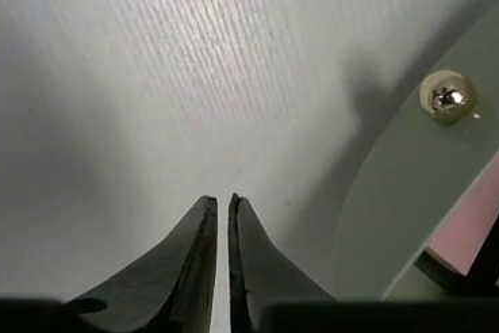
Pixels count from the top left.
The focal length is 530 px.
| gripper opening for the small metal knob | 21 mm |
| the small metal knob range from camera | 217 mm |
